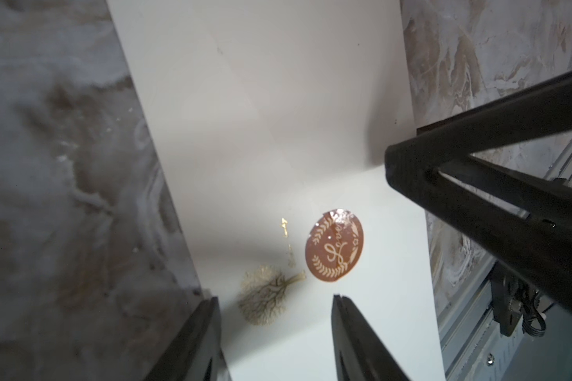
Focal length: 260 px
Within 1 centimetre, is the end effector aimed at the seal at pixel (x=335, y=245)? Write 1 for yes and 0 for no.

0

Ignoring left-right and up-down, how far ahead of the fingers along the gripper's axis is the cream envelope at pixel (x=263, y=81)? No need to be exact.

4 centimetres

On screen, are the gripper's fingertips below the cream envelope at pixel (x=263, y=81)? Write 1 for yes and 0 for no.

1

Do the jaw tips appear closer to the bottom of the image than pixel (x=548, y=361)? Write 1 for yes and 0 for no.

0

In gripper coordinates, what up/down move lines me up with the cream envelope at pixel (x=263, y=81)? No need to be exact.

7 centimetres up

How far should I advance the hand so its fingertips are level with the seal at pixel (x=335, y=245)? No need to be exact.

3 centimetres

